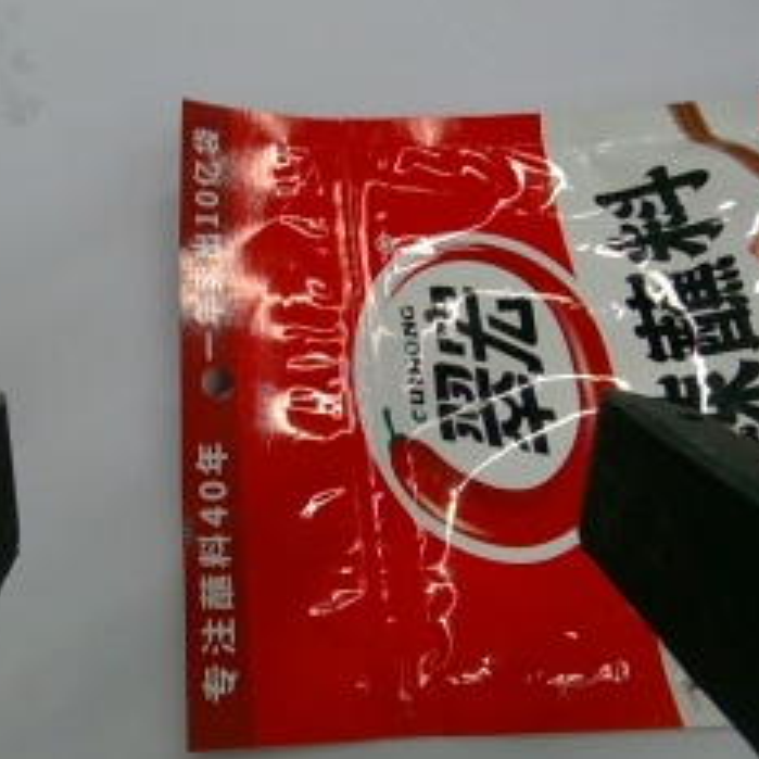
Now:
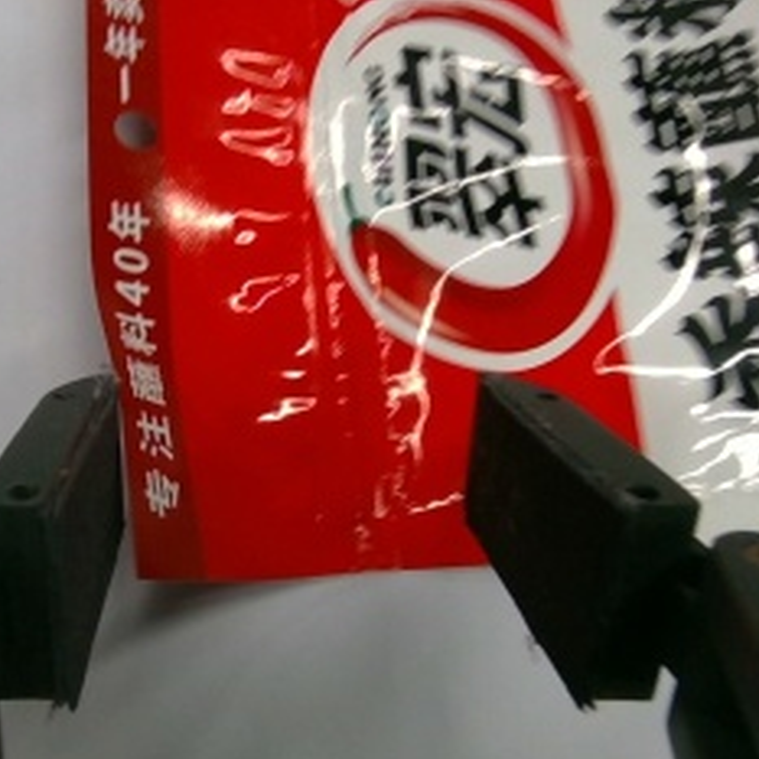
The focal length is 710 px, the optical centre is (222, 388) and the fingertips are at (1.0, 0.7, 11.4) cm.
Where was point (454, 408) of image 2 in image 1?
[480, 595]
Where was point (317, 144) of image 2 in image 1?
[361, 373]
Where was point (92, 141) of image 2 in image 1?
[184, 395]
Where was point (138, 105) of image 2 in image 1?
[219, 361]
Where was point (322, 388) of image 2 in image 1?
[367, 581]
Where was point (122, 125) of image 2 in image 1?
[206, 379]
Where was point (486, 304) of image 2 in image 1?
[506, 504]
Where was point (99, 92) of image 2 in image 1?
[189, 354]
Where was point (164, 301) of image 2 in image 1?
[238, 519]
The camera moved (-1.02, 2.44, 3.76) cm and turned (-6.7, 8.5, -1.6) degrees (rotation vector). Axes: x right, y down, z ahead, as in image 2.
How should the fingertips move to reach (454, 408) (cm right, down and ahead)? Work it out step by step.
In image 1: (480, 595)
Lens distortion: small
Corrected for the turn = (480, 595) rotated by (6.7, -8.5, 1.6) degrees = (357, 506)
Shift in y = 506 - 408 = 98 px
Pixels from centre = 506 - 388 = 118 px
Depth = (focal length * move down - pixels from centre * move ahead) / shift = (710 * 2.44 - 118 * 3.76) / 98 = (1732.4 - 443.68) / 98 = 1288.72 / 98 = 13.2 cm
Right of the camera = (x - centre x) * depth / focal length = (454 - 222) * 13.2 / 710 = 4.3 cm
Down from the camera = (y - centre y) * depth / focal length = (408 - 388) * 13.2 / 710 = 0.4 cm
From the fingertips = (right, down, depth) - fingertips = (4.3, 0.4, 13.2) - (1.0, 0.7, 11.4) = (3.3, -0.3, 1.8) cm
If I closed now, would that point be between the fingertips? no
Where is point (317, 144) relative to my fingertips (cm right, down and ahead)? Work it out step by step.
In image 1: (361, 373)
Lens distortion: small
Corrected for the turn = (361, 373) rotated by (6.7, -8.5, 1.6) degrees = (256, 293)
Shift in y = 293 - 144 = 149 px
Pixels from centre = 293 - 388 = -95 px
Depth = (focal length * move down - pixels from centre * move ahead) / shift = (710 * 2.44 - (-95) * 3.76) / 149 = (1732.4 - (-357.2)) / 149 = 2089.6 / 149 = 14.0 cm
Right of the camera = (x - centre x) * depth / focal length = (317 - 222) * 14.0 / 710 = 1.9 cm
Down from the camera = (y - centre y) * depth / focal length = (144 - 388) * 14.0 / 710 = -4.8 cm
From the fingertips = (right, down, depth) - fingertips = (1.9, -4.8, 14.0) - (1.0, 0.7, 11.4) = (0.9, -5.5, 2.6) cm
If I closed now, would that point be between the fingertips? no
